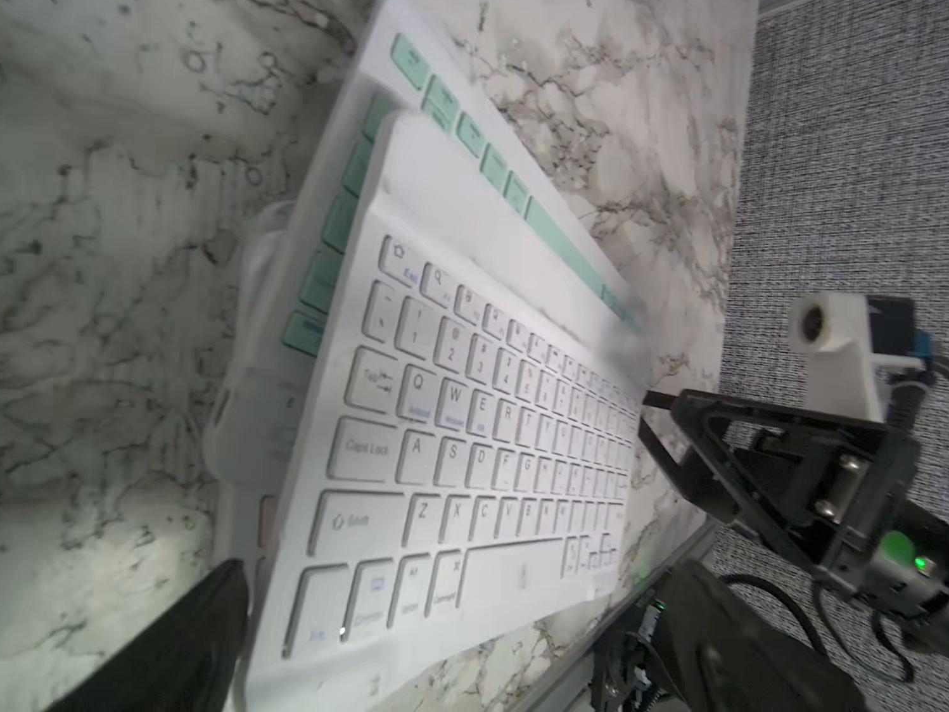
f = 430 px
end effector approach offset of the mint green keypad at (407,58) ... 3.3 inches
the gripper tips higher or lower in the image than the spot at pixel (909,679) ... higher
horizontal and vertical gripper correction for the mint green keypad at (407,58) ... 0.5 inches to the left and 4.0 inches up
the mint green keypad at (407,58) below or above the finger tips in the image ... above
